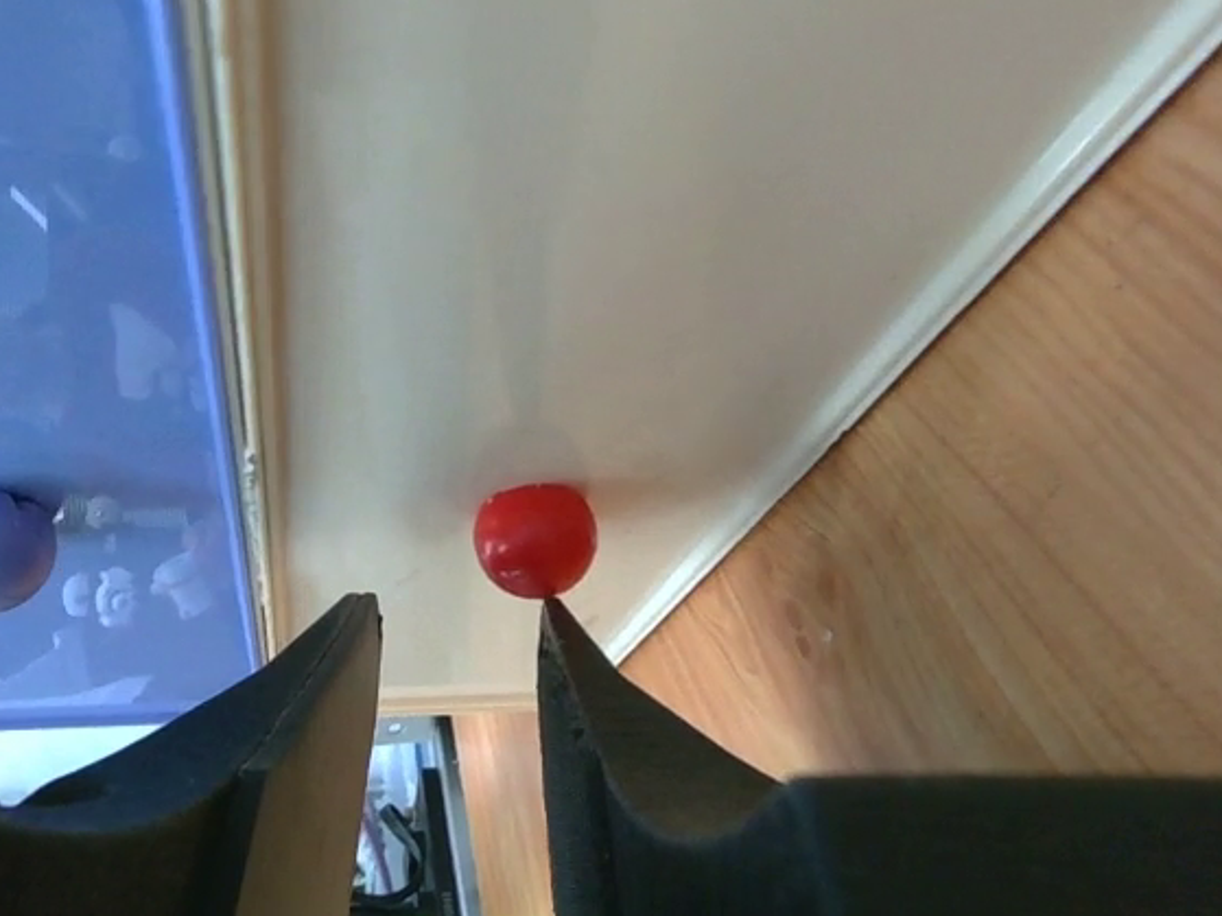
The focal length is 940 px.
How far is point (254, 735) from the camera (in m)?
0.087
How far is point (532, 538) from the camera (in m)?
0.134
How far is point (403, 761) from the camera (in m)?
0.558
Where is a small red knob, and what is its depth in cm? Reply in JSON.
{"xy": [538, 530], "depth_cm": 13.4}
